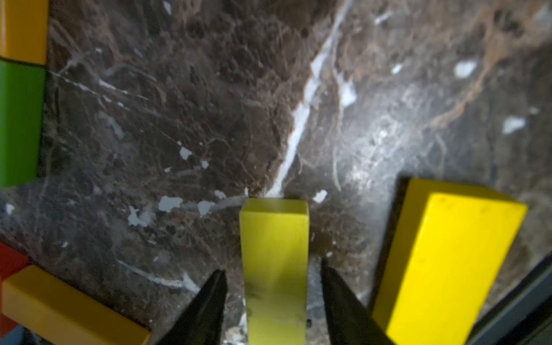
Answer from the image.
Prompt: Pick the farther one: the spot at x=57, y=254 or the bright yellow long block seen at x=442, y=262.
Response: the spot at x=57, y=254

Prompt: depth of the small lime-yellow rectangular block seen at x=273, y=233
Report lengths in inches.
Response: approx. 3.1 inches

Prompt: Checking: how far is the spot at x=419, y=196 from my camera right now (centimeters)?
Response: approx. 7.1 centimeters

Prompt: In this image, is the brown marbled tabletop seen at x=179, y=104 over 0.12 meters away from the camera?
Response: no

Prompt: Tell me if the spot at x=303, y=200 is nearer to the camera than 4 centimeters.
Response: no

